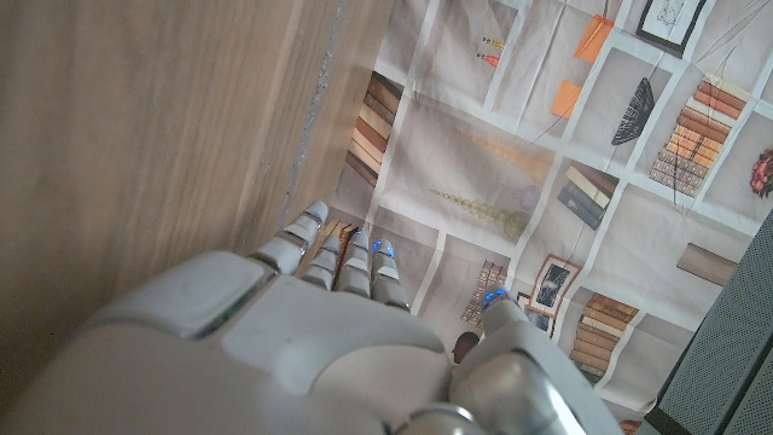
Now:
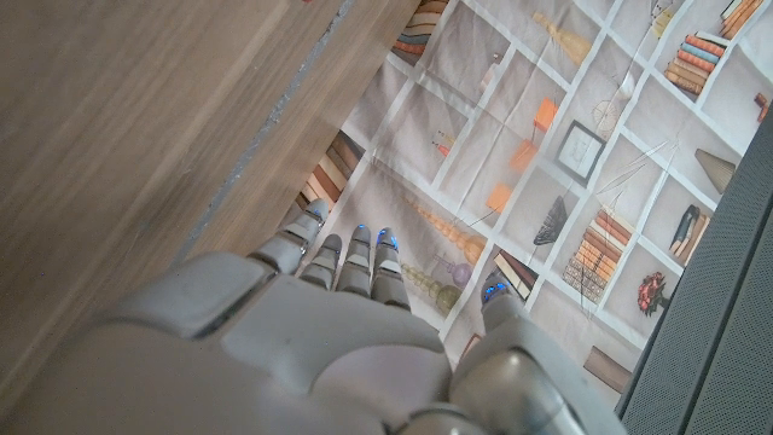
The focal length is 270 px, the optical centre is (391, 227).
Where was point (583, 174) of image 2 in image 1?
[678, 40]
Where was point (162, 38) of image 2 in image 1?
[225, 34]
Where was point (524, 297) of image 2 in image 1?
[603, 208]
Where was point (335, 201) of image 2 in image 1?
[382, 152]
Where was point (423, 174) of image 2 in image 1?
[472, 96]
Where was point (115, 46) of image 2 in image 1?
[192, 63]
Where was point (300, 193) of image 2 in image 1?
[348, 152]
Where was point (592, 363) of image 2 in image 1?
[687, 260]
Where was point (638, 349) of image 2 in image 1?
[748, 237]
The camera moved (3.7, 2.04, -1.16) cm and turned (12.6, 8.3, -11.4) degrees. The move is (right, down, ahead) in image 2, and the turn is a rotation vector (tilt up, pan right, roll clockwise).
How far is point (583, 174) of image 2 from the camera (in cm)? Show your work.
Same point in image 1: (678, 40)
Lens distortion: small, but non-square pixels can throw off triangulation
Estimated depth ~ 59.4 cm
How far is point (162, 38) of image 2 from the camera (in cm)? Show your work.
Same point in image 1: (225, 34)
Lens distortion: small, but non-square pixels can throw off triangulation
Estimated depth ~ 12.8 cm
